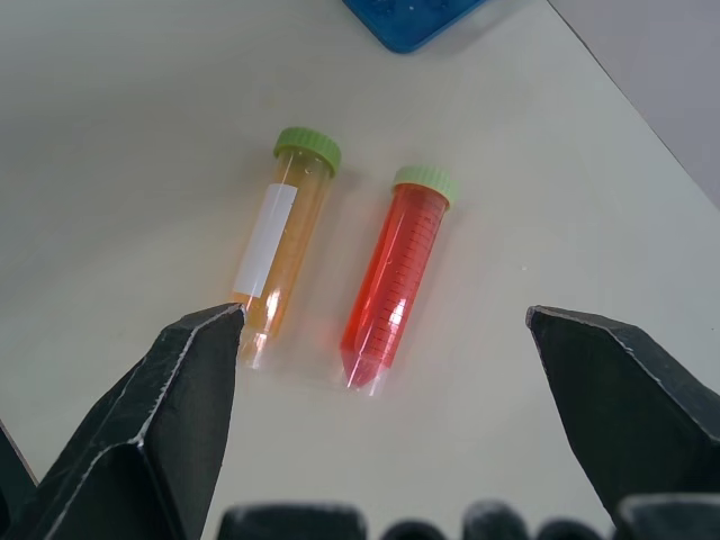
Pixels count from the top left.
The range from the camera to the red tube at pixel (393, 276) is 222 mm.
From the viewpoint of this photo, the spot at pixel (338, 375) is 229 mm away.
With the spot at pixel (590, 459) set to zero depth, the spot at pixel (601, 90) sits at 220 mm.
Comparing how far the spot at pixel (401, 291) and the spot at pixel (509, 209) are from the camera, the nearer is the spot at pixel (401, 291).
The spot at pixel (305, 154) has a depth from the camera of 221 mm.
